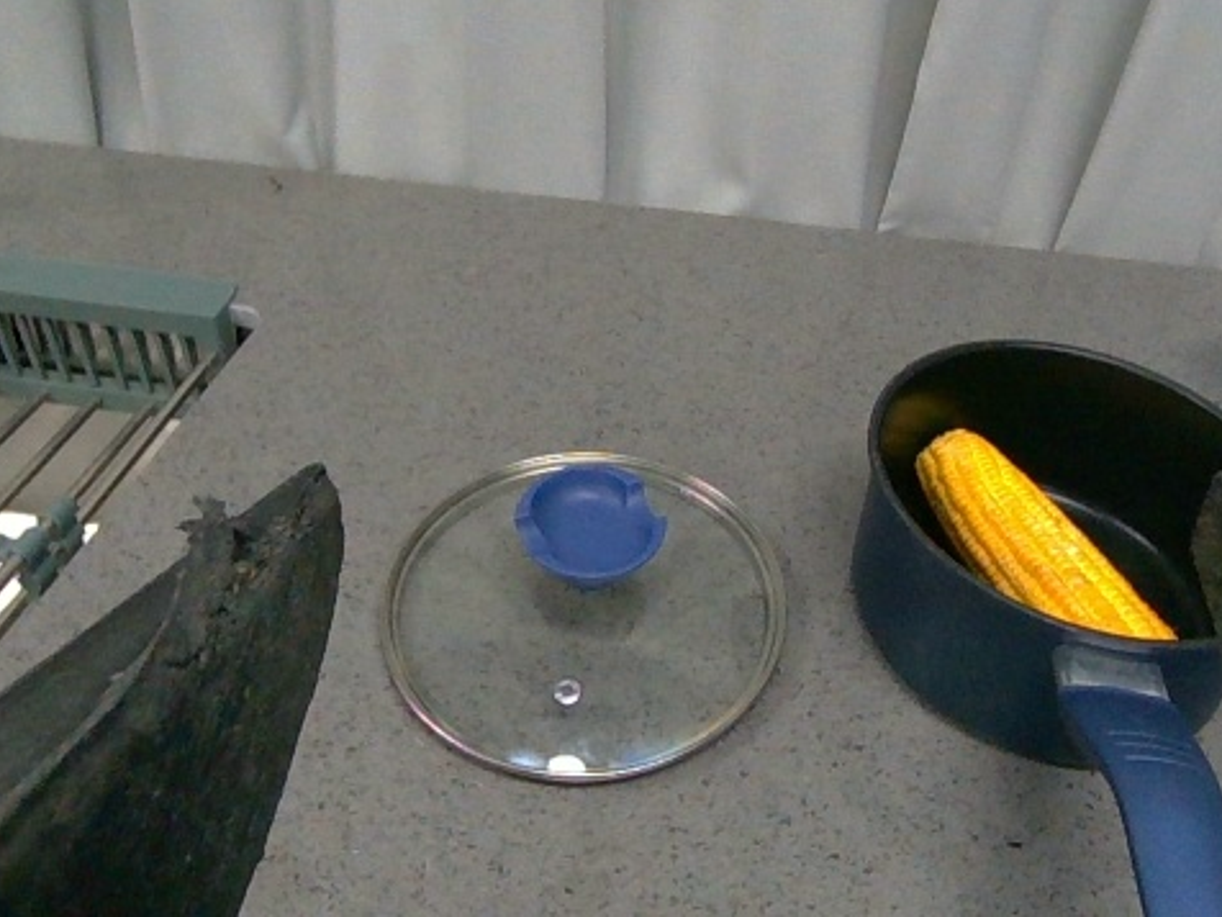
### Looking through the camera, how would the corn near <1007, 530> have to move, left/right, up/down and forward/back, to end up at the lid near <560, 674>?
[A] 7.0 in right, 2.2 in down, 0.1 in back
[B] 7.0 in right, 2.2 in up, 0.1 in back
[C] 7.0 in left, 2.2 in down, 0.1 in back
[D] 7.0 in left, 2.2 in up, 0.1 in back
C

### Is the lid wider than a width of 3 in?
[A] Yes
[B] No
A

